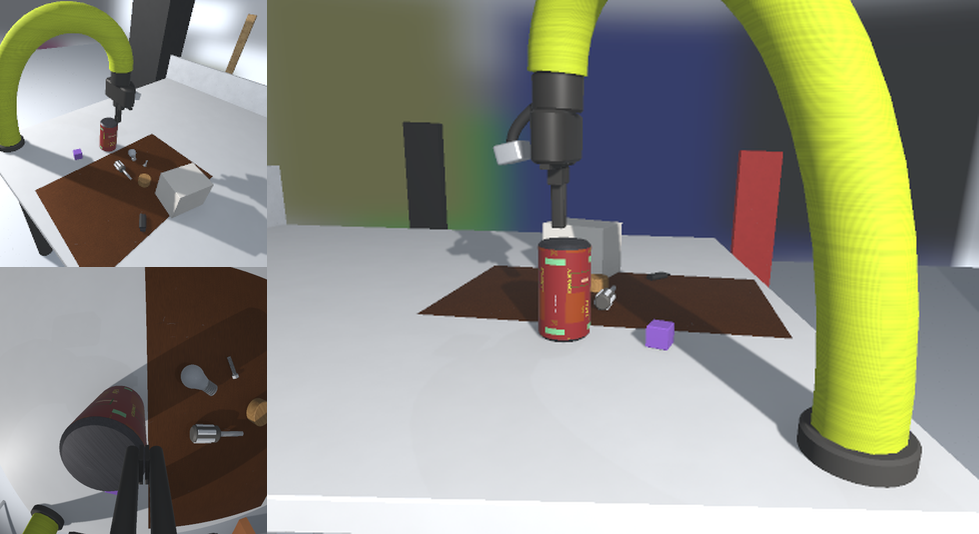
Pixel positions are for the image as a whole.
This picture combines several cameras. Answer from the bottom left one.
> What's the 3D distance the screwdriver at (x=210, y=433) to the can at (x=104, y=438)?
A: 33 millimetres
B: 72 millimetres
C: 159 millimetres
C: 159 millimetres
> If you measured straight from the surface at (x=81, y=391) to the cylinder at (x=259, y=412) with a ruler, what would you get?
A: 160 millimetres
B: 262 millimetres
B: 262 millimetres
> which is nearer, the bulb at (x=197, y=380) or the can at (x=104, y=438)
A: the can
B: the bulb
A: the can
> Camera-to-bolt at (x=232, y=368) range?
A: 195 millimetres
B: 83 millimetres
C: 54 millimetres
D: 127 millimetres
A: 195 millimetres
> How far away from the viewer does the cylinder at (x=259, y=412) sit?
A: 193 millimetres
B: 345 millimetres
A: 193 millimetres
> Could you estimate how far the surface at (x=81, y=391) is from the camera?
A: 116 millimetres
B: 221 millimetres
B: 221 millimetres
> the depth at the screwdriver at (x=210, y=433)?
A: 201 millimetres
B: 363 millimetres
A: 201 millimetres
